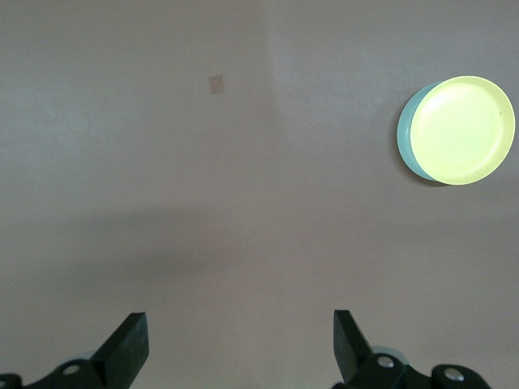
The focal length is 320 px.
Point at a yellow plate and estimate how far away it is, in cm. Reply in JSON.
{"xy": [463, 130], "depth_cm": 55.4}
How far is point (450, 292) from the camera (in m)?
0.625
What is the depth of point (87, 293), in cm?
60.6
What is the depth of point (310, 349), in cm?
63.8
